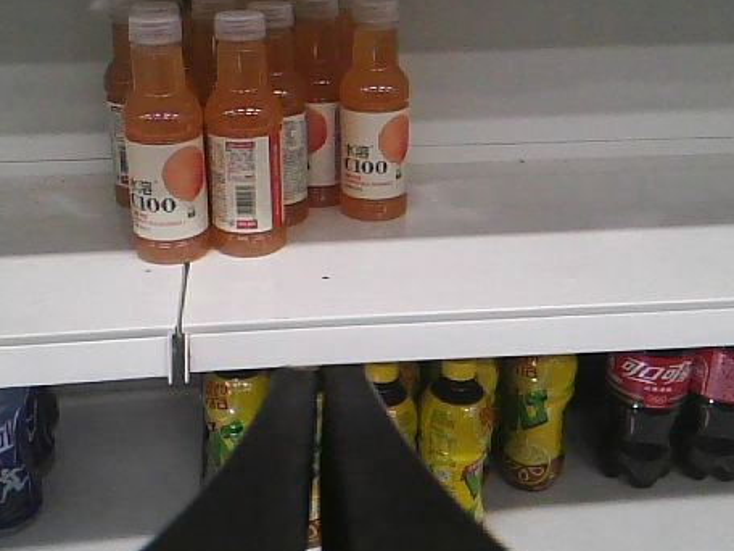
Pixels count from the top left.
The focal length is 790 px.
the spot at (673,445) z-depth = 881 mm.
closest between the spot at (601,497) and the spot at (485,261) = The spot at (485,261).
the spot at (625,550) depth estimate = 796 mm.
